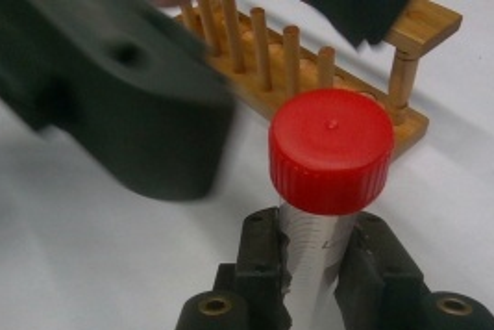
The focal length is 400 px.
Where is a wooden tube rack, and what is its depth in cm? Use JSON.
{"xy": [259, 62], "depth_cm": 27.6}
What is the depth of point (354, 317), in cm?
8.7
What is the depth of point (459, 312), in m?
0.069
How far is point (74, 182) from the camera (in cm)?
27.5
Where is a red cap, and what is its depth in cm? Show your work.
Location: (330, 130)
Endpoints: (331, 89), (331, 214)
Span in pixels = 214 - 89 = 125 px
Real span ≈ 2.0 cm
Depth = focal length · real span / span in pixels = 400 · 2.0 / 125 = 6.4 cm
